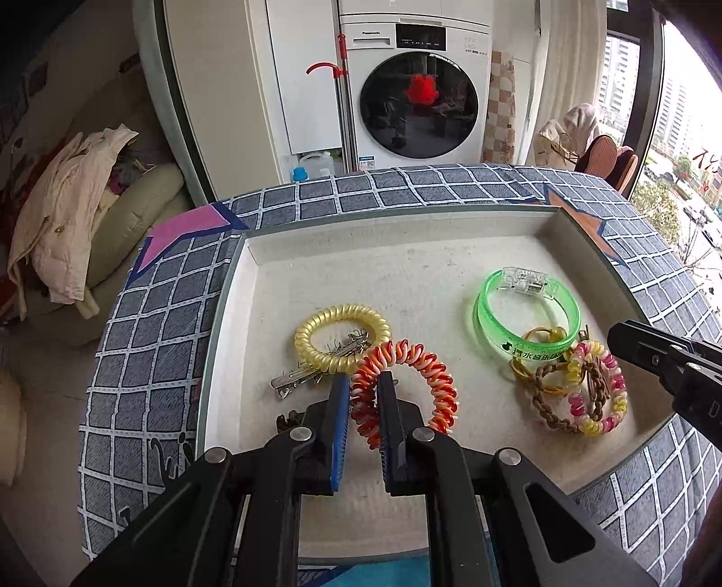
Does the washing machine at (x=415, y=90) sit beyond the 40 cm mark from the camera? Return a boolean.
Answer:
True
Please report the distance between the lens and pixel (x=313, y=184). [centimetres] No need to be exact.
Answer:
30 cm.
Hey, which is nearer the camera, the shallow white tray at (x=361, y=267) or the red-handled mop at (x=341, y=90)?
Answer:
The shallow white tray.
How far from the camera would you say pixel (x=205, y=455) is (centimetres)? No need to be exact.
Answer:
6 cm.
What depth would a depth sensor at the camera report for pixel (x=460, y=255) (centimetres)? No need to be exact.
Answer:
21 cm.
